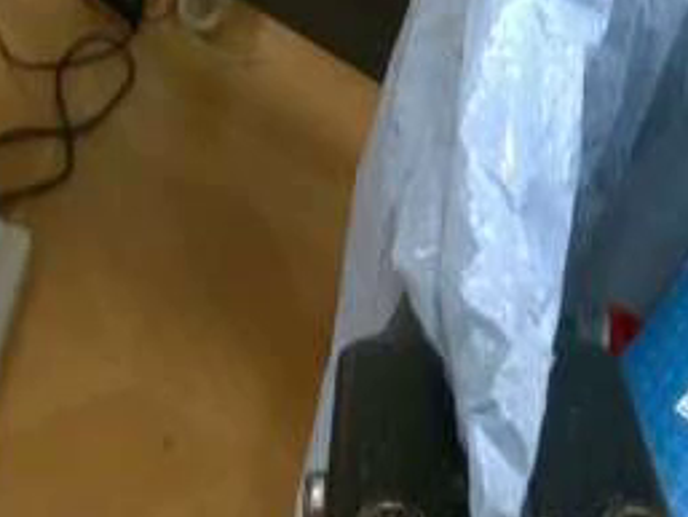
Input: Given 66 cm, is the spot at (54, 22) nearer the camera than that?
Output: no
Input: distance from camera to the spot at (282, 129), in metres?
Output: 1.395 m
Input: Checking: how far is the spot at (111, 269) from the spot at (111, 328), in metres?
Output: 0.072 m
